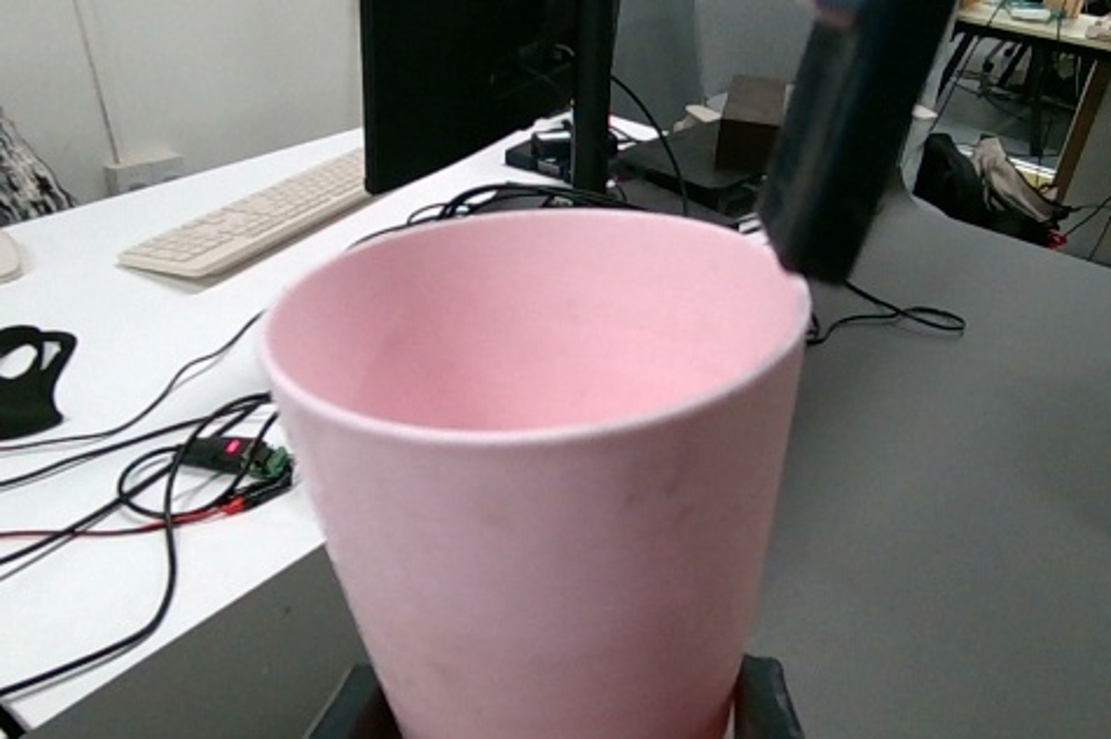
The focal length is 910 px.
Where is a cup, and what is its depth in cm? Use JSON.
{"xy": [550, 489], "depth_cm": 9.1}
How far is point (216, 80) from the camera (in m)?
2.270
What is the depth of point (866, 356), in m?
0.926
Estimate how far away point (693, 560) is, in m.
0.104
